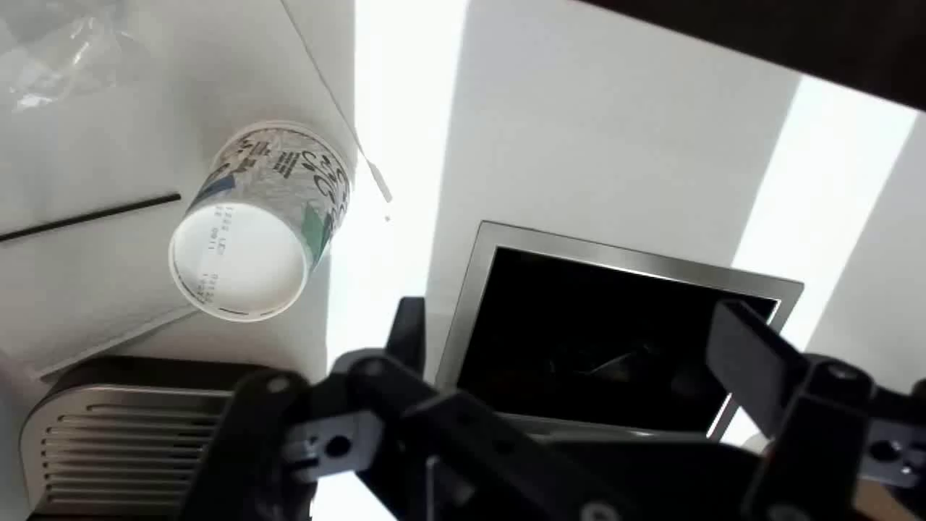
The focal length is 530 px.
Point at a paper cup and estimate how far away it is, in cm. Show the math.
Location: (268, 208)
Edges: (201, 188), (320, 256)
Size in the image = √((320 - 201)² + (256 - 188)²) = 137 px
Physical size ≈ 6.3 cm
Depth = focal length × physical size / size in the image = 530 × 6.3 / 137 = 24.4 cm
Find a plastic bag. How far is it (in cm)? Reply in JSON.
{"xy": [75, 55], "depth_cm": 30.9}
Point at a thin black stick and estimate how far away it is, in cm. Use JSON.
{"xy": [171, 197], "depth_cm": 34.9}
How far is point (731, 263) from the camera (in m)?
0.430
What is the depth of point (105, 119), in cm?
32.5
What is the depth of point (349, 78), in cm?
33.4
